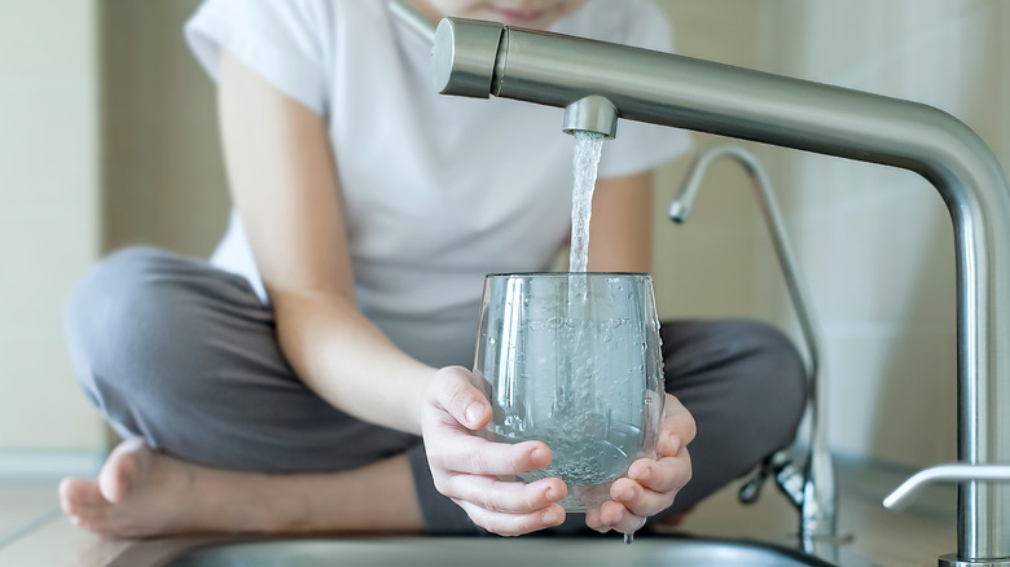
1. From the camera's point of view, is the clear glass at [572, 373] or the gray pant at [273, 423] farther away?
gray pant
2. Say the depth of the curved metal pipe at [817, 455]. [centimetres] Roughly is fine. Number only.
108
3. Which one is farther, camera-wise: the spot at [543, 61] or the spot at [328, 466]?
spot at [328, 466]
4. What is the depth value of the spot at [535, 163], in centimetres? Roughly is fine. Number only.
128
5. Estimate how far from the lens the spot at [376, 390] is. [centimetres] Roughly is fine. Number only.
99
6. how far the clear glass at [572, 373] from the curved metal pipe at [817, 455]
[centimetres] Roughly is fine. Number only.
34
